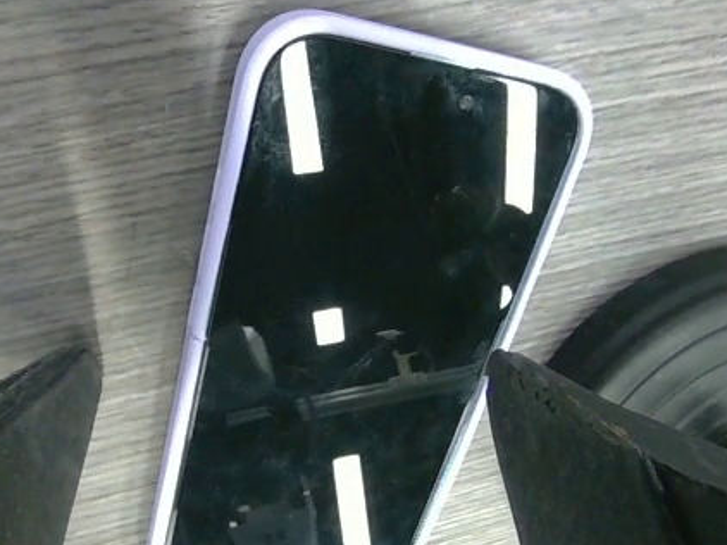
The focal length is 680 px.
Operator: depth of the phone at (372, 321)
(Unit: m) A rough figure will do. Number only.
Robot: 0.15
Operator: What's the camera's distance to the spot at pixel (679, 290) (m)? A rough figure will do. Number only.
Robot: 0.18
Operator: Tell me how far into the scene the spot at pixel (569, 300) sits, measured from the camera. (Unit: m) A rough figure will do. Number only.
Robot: 0.18
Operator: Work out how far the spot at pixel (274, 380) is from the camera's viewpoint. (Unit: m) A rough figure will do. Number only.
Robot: 0.15
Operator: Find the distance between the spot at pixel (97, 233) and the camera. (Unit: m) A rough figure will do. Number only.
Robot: 0.13
